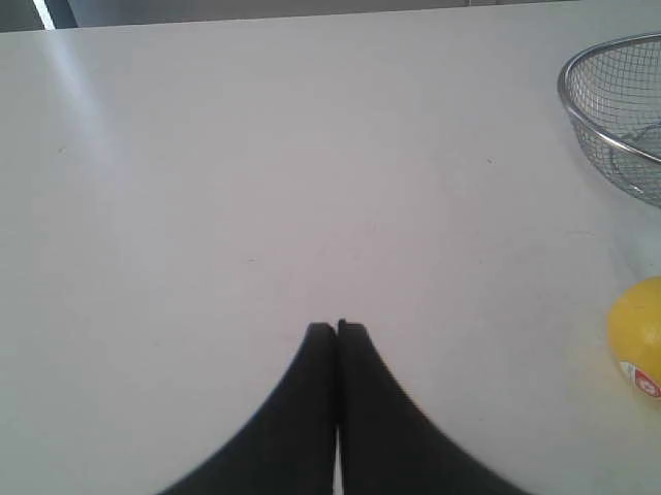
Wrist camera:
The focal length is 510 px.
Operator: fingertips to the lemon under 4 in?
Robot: nope
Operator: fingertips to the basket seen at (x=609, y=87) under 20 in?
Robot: yep
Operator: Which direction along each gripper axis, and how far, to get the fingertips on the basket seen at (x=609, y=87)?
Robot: right 8.8 in; up 1.2 in; forward 12.8 in
